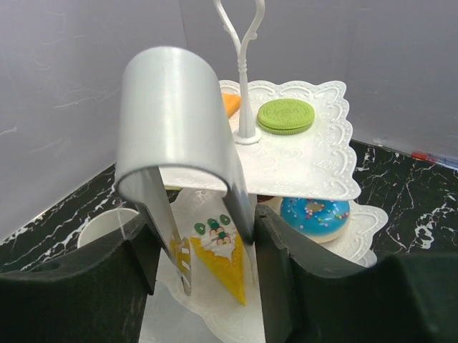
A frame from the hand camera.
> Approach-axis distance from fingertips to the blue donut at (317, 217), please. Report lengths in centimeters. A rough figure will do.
7 cm.
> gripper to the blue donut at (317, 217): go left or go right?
Right.
